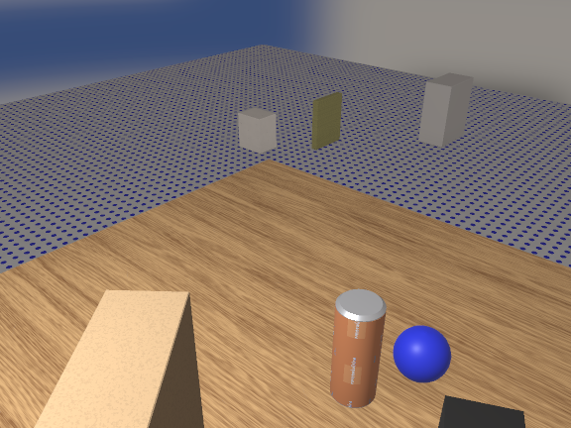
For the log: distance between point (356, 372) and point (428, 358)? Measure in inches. 3.5in
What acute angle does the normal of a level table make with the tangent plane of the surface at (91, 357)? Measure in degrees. 90°
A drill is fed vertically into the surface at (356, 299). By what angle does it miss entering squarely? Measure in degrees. 0°
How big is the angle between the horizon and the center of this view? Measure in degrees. 29°
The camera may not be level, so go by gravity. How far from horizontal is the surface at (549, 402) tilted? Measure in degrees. 0°
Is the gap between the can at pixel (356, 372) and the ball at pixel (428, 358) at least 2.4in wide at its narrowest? nope
